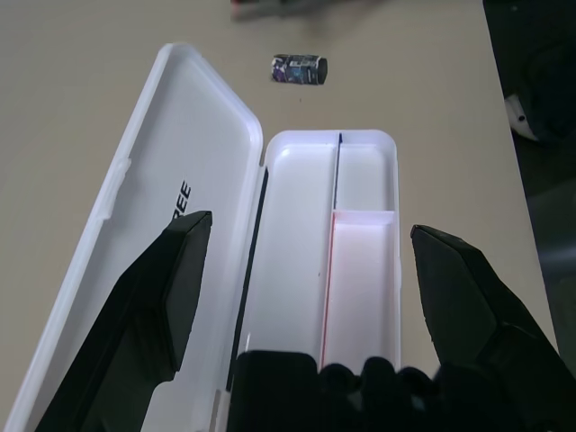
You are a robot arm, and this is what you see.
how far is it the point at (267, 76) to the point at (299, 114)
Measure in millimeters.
It comes to 55 mm.

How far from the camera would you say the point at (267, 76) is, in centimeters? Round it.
The depth is 30 cm.

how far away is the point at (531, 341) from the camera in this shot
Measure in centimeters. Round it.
I'd say 7 cm.

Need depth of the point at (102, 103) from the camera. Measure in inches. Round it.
It's about 13 in away.

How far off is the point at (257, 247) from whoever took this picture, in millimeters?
Its depth is about 219 mm.

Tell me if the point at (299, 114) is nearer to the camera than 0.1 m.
no

